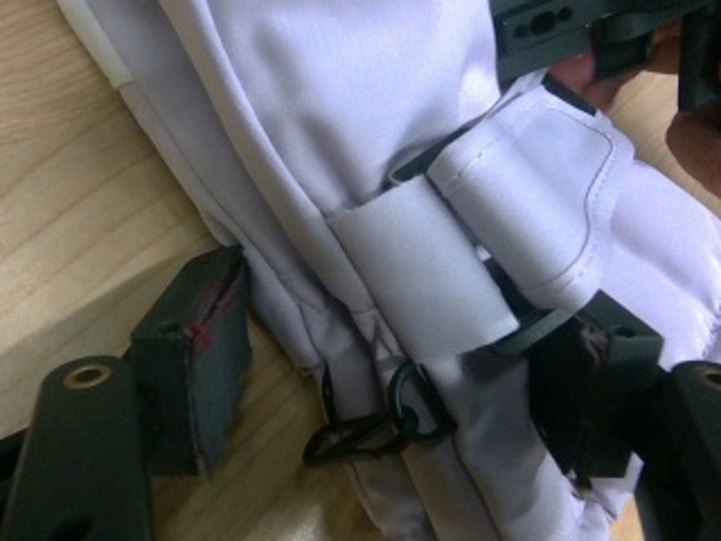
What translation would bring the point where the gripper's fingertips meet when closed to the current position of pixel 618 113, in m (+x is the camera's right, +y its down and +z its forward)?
(0.124, -0.084, 0.133)

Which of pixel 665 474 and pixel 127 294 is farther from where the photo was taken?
pixel 127 294

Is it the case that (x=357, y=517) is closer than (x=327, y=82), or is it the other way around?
(x=327, y=82)

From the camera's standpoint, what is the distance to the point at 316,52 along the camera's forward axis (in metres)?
0.086

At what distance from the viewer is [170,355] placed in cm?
6.3

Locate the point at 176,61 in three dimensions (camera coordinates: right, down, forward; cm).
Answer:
(-3.9, -4.4, 10.0)

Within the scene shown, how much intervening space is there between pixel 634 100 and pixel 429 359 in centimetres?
24.4

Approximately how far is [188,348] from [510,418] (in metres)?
0.056

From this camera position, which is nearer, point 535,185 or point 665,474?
point 665,474

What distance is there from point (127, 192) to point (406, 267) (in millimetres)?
64

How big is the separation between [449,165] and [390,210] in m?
0.013

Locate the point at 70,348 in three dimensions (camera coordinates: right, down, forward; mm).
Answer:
(-55, 15, 88)

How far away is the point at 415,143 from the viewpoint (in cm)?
9.7

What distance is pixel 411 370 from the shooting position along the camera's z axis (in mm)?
85

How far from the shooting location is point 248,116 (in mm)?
87

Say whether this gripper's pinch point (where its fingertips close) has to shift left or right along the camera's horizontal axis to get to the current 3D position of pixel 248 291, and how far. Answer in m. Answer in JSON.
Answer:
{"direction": "left", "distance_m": 0.023}

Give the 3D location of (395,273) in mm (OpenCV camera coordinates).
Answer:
(6, 1, 91)

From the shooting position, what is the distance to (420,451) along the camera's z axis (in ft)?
0.288

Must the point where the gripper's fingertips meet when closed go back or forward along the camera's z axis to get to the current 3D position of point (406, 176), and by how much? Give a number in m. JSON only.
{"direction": "back", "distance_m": 0.021}

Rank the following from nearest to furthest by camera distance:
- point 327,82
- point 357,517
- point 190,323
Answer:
point 190,323
point 327,82
point 357,517

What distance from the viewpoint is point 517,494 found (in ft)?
0.275

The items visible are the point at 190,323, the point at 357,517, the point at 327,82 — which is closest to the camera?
the point at 190,323

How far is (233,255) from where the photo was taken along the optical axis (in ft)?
0.292

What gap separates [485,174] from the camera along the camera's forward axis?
8.9 cm

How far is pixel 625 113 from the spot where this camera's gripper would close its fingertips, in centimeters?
20.7

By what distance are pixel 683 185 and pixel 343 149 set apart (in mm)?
234
